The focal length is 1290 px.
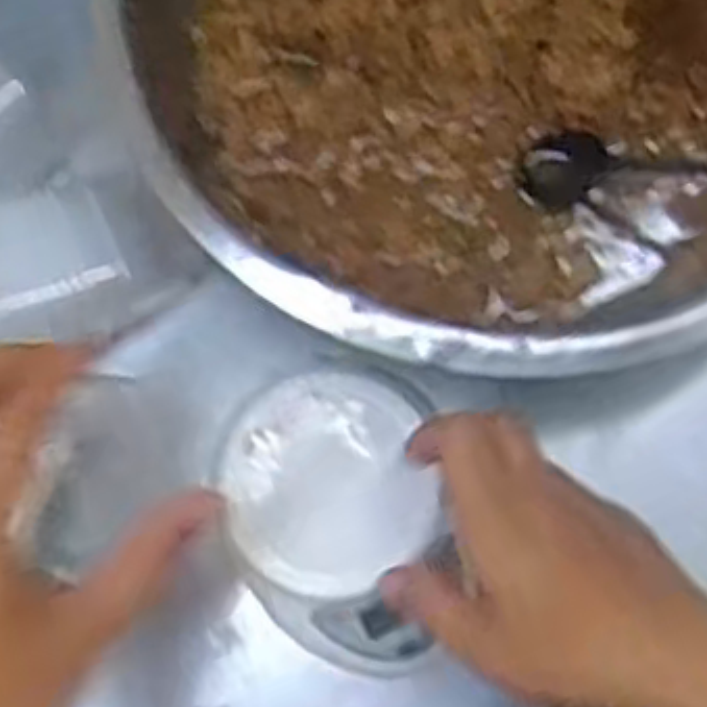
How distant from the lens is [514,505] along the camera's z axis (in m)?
0.510

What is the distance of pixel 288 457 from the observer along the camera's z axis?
0.631 m

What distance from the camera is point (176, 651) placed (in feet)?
2.147

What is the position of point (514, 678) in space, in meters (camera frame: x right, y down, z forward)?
(0.060, 0.121, 0.492)

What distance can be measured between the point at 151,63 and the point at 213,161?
0.060m

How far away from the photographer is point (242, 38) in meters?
0.662

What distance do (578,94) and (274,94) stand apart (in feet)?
0.514

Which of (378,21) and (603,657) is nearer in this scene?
(603,657)

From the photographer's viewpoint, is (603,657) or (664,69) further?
(664,69)

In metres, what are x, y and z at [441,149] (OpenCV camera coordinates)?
(0.045, -0.105, 0.655)

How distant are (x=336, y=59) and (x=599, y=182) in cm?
15.1

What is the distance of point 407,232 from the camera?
64.8 centimetres

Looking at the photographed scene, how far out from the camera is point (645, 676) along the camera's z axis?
468 mm

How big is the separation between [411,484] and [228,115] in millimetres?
209

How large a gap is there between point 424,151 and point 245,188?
0.094 m

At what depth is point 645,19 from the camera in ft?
2.230

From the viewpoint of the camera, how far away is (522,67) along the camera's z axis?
25.42 inches

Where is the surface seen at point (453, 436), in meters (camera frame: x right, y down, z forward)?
(0.043, 0.035, 0.549)

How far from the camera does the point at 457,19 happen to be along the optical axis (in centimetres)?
64.4

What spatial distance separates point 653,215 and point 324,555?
0.784ft

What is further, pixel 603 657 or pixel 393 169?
pixel 393 169
